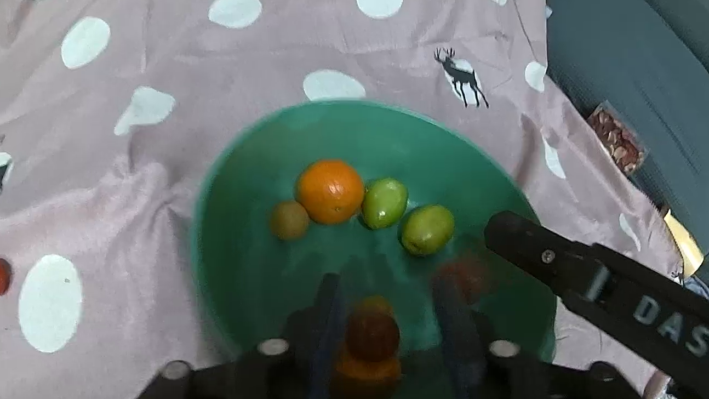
Judged by distance to the camera, the small brownish fruit located at (290, 219) versus the snack packet is closer.
If the robot picked up the blurred dark red fruit located at (372, 335), it would carry it to the green bowl located at (239, 237) by moving it to the left in the frame.
Relative to the orange fruit located at (368, 376), the snack packet located at (617, 140) is, in the camera's directions, 39 cm to the right, 19 cm up and 31 cm forward.
For the snack packet to get to the small brownish fruit located at (290, 219), it must be dragged across the image to the left.
toward the snack packet, the camera-relative depth direction for the blurred dark red fruit located at (372, 335): farther
In this shot, the vertical image direction of the snack packet with respect to the small brownish fruit located at (290, 219) is up.
In distance from the camera, the green bowl located at (239, 237) compared with the snack packet is closer.
Vertical direction of the green bowl located at (239, 237) from the blurred dark red fruit located at (372, 335) in the frame: up
